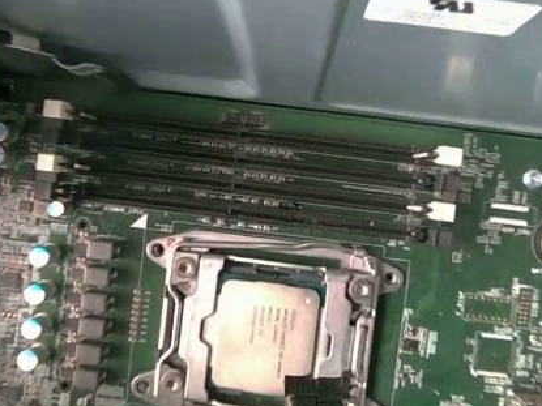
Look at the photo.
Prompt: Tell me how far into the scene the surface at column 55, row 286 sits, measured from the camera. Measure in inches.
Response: 8.4 inches

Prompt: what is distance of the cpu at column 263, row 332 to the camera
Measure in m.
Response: 0.202 metres

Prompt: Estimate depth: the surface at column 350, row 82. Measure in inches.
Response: 6.4 inches

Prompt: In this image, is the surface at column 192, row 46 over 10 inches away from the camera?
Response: nope

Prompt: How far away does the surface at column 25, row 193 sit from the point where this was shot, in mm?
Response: 213 millimetres

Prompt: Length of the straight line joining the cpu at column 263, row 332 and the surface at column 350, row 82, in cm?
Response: 10.1 centimetres

